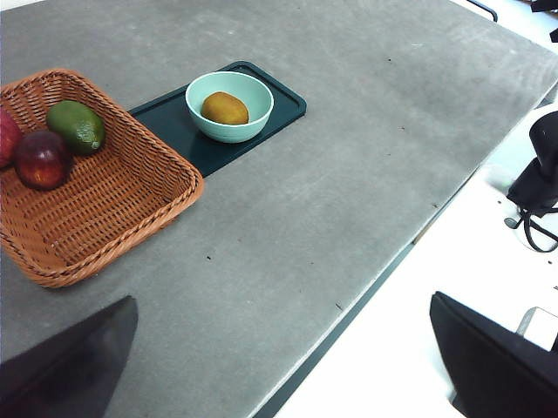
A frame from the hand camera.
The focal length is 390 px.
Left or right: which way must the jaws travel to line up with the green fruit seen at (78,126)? Left.
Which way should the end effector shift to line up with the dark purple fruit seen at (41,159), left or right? Left.
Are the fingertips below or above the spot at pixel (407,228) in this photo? Below.
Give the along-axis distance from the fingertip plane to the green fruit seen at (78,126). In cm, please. 37.2 centimetres.
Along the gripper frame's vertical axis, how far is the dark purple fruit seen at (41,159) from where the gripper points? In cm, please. 3.0 centimetres down.
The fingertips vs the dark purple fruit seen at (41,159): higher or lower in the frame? Lower.
